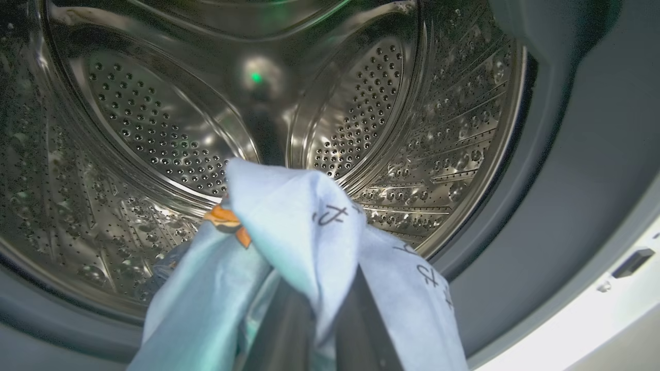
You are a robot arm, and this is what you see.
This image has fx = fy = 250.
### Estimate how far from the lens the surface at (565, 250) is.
Along the camera's viewing axis, the surface at (565, 250) is 5.2 inches out.

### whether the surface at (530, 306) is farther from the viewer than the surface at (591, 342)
No

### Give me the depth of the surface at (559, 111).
In this image, the depth of the surface at (559, 111) is roughly 5.1 inches.

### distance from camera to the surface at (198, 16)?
In camera coordinates, the surface at (198, 16) has a depth of 10.8 inches.

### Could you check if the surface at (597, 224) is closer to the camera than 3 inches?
No

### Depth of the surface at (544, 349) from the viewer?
Measured from the camera, the surface at (544, 349) is 6.6 inches away.

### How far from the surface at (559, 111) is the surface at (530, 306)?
In the real scene, the surface at (530, 306) and the surface at (559, 111) are separated by 4.4 inches, point to point.

